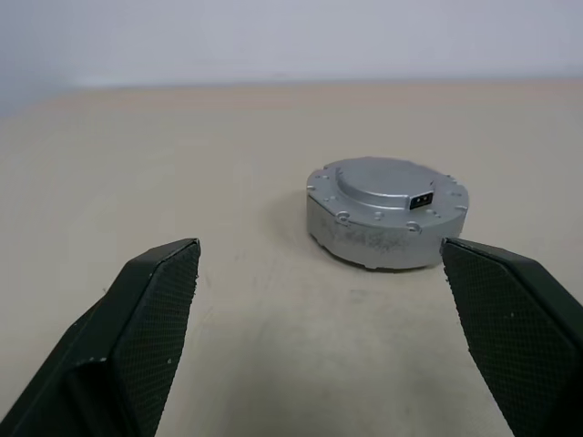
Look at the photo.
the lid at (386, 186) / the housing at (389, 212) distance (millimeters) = 17
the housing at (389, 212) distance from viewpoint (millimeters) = 183
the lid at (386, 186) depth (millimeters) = 192
